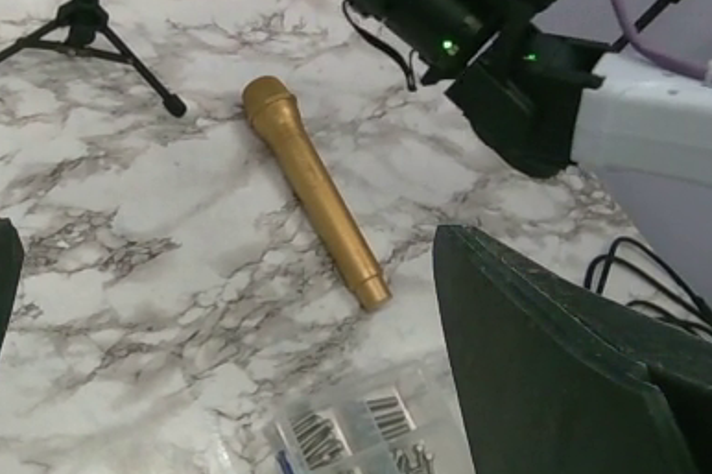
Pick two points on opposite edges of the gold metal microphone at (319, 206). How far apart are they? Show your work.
True span ≈ 23.2 cm
Edge pixels: (256, 79), (372, 310)
Apparent span = √((372 - 256)² + (310 - 79)²) = 258 px
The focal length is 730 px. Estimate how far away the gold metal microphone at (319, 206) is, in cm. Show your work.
Distance from the camera = focal length · true span / apparent span = 730 · 23.2 / 258 = 65.6 cm
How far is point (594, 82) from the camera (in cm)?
38.7
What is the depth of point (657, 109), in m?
0.370
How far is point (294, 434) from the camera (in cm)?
49.5
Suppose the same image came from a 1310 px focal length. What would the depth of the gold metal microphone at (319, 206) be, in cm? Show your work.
Distance from the camera = focal length · true span / apparent span = 1310 · 23.2 / 258 = 117.8 cm
